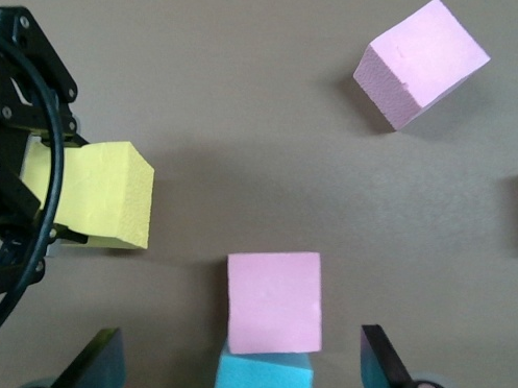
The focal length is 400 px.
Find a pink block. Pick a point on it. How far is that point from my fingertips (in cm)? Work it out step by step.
Where the fingertips would meet: at (243, 331), depth ≈ 16.4 cm
Pink block: at (415, 63), depth ≈ 28.2 cm
Forward = object depth - fingertip depth = 28.2 - 16.4 = 11.8 cm
Right of the fingertips ≈ 11.3 cm
Down from the fingertips ≈ -14.5 cm
Total distance = √(forward² + right² + down²) = √(11.8² + 11.3² + (-14.5)²) = 21.8 cm
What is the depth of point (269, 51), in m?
0.34
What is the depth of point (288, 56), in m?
0.34
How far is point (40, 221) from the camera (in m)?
0.18
